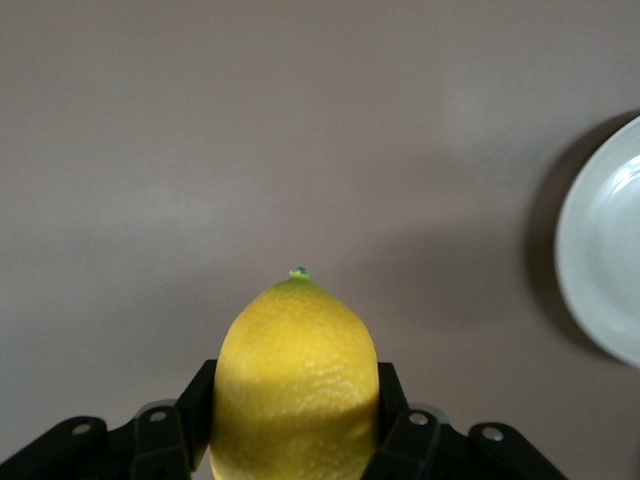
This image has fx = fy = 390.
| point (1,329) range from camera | 34 cm. |
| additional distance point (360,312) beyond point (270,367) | 19 cm. |
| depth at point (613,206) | 28 cm. |
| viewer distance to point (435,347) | 31 cm. |
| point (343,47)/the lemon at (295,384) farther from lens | Point (343,47). |
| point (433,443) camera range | 10 cm. |
